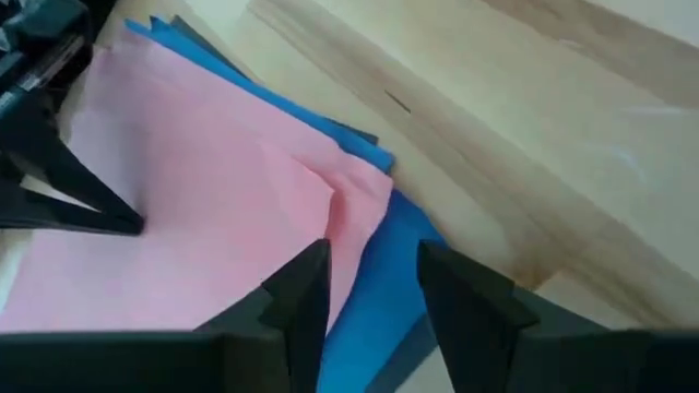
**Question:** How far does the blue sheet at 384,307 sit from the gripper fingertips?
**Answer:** 2 cm

